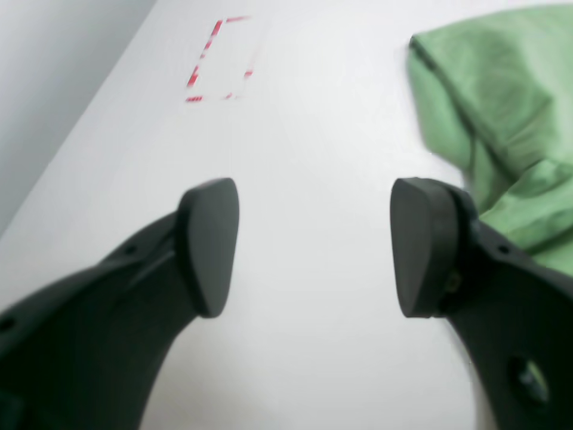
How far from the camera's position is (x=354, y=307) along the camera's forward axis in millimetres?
184

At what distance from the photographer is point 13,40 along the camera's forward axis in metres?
0.442

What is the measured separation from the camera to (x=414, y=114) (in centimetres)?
23.5

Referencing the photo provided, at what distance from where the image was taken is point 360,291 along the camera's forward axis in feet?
0.613

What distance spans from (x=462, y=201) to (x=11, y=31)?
1.887 feet

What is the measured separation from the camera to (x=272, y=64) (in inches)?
12.78

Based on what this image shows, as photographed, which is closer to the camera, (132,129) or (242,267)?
(242,267)

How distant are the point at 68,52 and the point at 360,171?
0.475 meters

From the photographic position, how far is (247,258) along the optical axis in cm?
22.6

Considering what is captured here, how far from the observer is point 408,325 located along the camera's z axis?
0.554 ft

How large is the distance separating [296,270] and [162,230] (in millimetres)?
132

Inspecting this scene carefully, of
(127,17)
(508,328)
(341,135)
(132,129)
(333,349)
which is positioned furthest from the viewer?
(127,17)

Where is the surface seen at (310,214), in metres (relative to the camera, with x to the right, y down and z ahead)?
(0.017, 0.000, 0.224)

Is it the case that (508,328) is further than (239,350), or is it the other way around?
(239,350)

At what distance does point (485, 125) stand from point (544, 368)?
165 mm

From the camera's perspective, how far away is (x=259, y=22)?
1.237 ft

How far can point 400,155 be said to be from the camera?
22.2cm

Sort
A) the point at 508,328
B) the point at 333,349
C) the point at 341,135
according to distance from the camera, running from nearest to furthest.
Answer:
the point at 508,328, the point at 333,349, the point at 341,135

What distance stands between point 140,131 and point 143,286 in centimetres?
29.9

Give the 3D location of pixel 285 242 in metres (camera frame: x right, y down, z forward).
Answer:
(0.000, 0.018, 0.221)

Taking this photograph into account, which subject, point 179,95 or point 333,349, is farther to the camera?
point 179,95

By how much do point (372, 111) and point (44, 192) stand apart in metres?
0.315

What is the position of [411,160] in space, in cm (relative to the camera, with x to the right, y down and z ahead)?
(8.7, -3.8, 21.7)
